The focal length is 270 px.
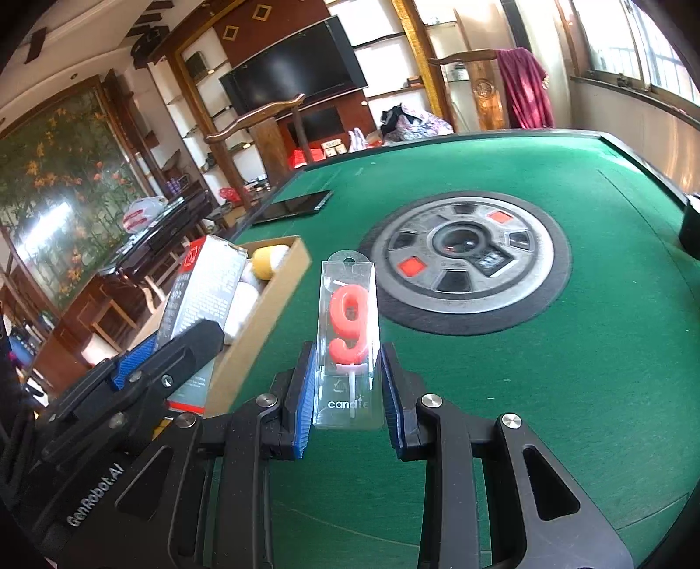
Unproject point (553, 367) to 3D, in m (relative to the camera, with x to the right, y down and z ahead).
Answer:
(0.135, 0.053, 0.131)

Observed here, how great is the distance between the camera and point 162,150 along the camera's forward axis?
8.402ft

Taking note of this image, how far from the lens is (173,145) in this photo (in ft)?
8.195

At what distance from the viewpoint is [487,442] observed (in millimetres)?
62

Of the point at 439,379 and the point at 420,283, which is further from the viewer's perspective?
the point at 420,283

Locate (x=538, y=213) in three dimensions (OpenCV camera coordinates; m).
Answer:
(0.216, -0.081, 0.240)

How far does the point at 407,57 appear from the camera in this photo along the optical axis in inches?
57.82

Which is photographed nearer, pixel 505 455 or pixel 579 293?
pixel 505 455

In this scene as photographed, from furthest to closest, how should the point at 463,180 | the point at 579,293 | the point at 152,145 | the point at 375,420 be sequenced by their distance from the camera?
the point at 152,145 > the point at 463,180 > the point at 579,293 > the point at 375,420

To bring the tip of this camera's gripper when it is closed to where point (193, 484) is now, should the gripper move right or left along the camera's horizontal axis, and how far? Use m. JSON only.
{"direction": "left", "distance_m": 0.040}

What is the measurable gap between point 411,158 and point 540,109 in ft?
2.750

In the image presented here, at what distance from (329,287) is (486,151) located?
45.9cm

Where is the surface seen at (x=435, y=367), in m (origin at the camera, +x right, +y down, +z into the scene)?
(0.061, 0.055, 0.170)

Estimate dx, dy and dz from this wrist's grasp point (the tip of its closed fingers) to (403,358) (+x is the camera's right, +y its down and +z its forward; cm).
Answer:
(4.0, 1.5, 5.6)

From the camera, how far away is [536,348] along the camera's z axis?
147 mm

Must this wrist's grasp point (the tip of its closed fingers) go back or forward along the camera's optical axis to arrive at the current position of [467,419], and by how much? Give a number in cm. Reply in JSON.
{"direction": "back", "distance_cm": 5.6}

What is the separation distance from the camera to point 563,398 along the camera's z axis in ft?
0.374

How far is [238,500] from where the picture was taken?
0.041m

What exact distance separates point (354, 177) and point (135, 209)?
1.744 meters

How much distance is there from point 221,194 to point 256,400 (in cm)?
298.9

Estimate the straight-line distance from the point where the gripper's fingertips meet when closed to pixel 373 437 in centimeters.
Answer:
6.3

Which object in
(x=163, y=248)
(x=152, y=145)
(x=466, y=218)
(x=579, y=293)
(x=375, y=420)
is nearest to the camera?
(x=375, y=420)

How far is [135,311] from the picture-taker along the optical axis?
85.73 inches

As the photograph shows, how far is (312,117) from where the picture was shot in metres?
2.029

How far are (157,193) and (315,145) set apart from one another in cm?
210.9

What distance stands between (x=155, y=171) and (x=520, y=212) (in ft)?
12.025

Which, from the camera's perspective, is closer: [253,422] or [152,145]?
[253,422]
